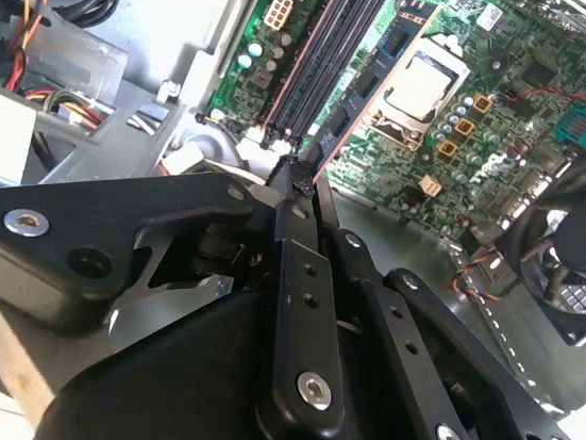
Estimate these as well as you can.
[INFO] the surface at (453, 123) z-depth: 29.0 cm
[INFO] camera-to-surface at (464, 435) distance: 6.8 cm
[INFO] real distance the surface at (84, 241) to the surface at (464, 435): 7.1 cm
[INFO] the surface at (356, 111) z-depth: 14.9 cm
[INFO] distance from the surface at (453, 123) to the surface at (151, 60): 21.3 cm
